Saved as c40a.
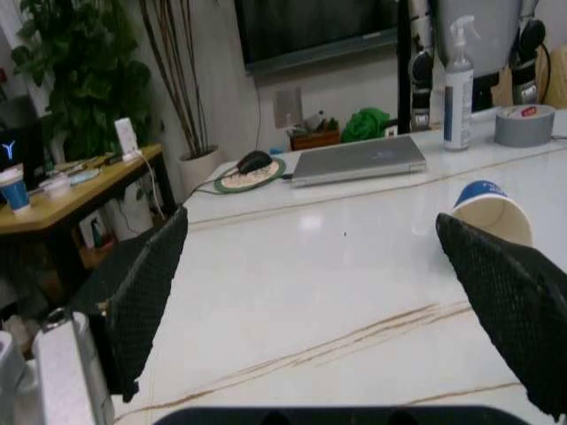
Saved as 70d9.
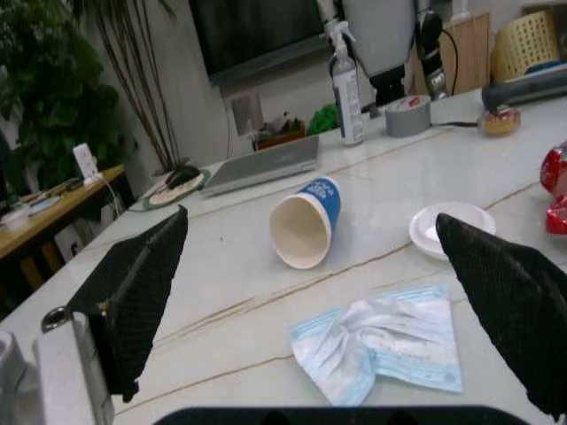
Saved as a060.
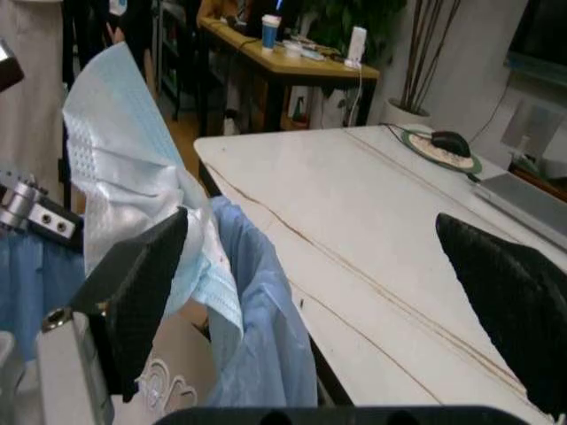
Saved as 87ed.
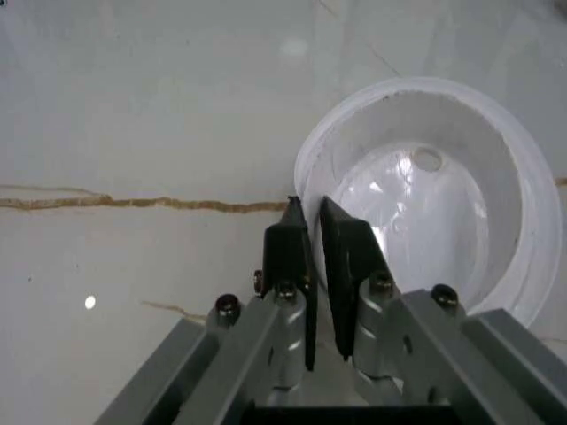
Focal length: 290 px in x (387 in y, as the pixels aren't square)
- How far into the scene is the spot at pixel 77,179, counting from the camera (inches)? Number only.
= 6.2
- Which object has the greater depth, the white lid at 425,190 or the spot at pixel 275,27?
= spot at pixel 275,27
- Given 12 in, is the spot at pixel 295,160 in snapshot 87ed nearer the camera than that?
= Yep.
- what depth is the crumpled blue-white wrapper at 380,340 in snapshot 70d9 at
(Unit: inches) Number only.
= 11.4
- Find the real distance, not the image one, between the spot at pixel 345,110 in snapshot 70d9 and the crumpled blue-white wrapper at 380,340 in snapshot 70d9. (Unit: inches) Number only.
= 19.7
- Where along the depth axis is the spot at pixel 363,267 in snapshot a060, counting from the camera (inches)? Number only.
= 15.5
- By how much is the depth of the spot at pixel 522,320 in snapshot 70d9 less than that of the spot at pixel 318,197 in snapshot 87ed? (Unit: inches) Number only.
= 2.6
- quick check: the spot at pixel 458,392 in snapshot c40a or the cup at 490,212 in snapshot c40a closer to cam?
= spot at pixel 458,392 in snapshot c40a
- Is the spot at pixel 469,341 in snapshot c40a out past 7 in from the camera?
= Yep.
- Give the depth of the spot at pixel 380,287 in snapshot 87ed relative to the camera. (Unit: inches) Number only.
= 3.4
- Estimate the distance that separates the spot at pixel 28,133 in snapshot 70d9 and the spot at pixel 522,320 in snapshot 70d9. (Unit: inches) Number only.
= 121.5
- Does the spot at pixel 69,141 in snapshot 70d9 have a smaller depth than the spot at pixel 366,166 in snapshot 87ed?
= Nope.
